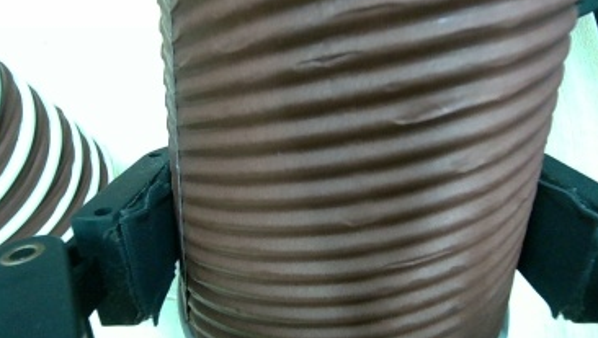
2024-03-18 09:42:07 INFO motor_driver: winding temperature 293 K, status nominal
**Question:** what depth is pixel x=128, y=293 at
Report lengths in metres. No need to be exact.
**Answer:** 0.07

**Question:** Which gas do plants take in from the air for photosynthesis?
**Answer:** Carbon dioxide

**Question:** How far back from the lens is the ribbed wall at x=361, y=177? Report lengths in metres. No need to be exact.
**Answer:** 0.05

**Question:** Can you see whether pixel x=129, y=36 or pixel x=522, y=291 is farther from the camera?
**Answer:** pixel x=129, y=36

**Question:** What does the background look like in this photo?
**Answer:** The background is a bright, whitish surface with little detail.

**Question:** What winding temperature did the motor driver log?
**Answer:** The logged winding temperature was 293 K.

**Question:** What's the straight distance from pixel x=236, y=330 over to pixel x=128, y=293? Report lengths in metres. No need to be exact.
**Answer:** 0.02

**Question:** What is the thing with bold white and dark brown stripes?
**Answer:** It is a curved, striped object that is only partly in view.

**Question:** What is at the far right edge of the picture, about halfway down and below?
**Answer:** It is a dark gripper finger.

